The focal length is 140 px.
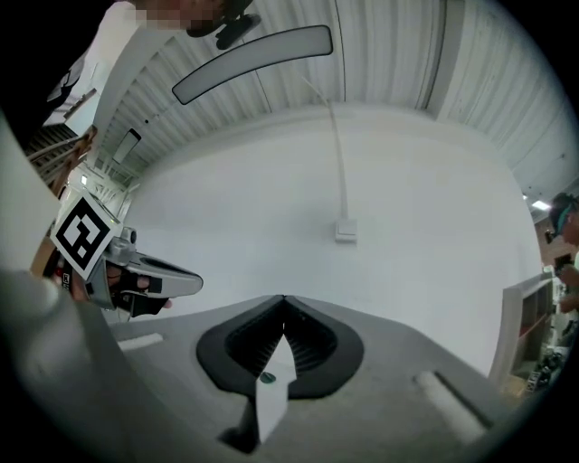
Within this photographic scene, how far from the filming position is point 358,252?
1.651ft

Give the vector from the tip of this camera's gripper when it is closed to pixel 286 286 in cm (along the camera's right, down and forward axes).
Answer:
(-0.1, 18.0, 42.5)

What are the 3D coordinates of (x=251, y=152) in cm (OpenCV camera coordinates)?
(-25.9, -54.8, 88.7)

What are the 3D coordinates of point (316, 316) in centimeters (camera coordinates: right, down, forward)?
(1.6, 5.1, 7.0)

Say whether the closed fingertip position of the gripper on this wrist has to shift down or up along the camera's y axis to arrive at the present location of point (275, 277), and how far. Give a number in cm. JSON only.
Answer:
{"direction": "down", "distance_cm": 15.0}

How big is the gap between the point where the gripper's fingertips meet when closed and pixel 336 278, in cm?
45.4

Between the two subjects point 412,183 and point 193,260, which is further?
point 193,260

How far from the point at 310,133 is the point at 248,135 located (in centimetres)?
54.3

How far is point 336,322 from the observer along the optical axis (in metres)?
0.063

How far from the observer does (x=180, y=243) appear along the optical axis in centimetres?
78.0

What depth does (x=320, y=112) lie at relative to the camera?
2.903 feet

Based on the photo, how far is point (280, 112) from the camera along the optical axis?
3.357ft

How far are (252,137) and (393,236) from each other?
1.151 m

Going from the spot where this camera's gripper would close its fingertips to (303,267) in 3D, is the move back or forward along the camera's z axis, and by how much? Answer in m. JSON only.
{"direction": "forward", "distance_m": 0.434}

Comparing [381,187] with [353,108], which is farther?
[353,108]

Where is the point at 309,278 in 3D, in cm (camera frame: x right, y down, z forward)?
(8.6, 19.8, 51.9)

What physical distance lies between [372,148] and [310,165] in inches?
15.15

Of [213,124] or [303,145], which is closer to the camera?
[303,145]

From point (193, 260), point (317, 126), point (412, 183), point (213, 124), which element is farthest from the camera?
point (213, 124)

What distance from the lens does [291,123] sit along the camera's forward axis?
2.978 feet

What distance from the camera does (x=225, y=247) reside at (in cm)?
67.1

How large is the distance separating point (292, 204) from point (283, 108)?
3.638ft

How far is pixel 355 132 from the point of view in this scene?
2.377ft

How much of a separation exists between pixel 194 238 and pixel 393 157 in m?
1.268

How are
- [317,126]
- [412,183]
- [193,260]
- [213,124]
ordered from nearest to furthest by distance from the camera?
[412,183]
[193,260]
[317,126]
[213,124]

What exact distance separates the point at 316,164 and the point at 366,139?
1.248ft

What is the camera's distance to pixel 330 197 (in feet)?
2.016
